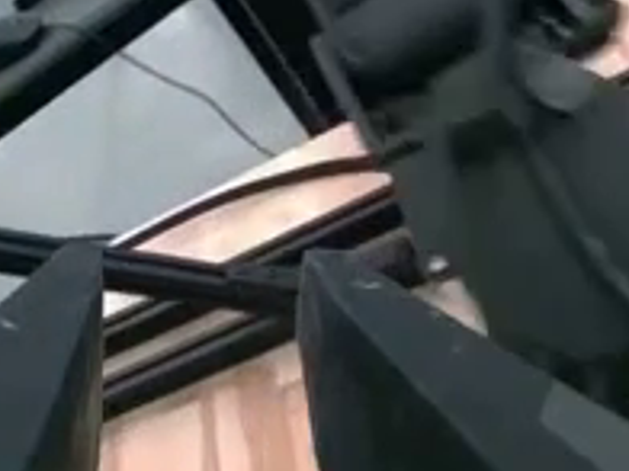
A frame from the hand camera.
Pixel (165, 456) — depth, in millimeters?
approx. 653 mm
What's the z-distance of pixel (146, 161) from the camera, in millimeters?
approx. 2373 mm
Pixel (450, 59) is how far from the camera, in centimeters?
approx. 32.7 cm
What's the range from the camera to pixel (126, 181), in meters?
approx. 2.360 m
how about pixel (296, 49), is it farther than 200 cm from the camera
nope
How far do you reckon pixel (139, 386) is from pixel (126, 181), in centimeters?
approx. 171.4 cm
